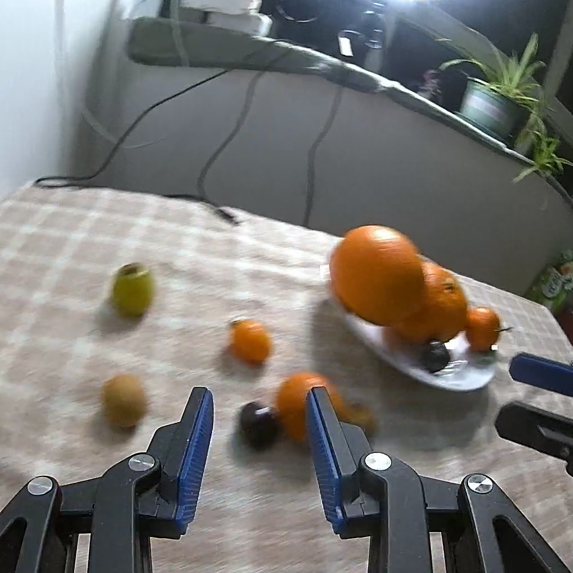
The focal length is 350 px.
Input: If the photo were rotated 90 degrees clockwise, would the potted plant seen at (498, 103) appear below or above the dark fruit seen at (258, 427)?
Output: below
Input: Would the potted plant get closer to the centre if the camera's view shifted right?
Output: yes
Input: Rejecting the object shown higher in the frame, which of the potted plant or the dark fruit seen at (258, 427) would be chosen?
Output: the dark fruit
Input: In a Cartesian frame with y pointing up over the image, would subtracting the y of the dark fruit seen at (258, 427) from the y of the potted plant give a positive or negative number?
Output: positive
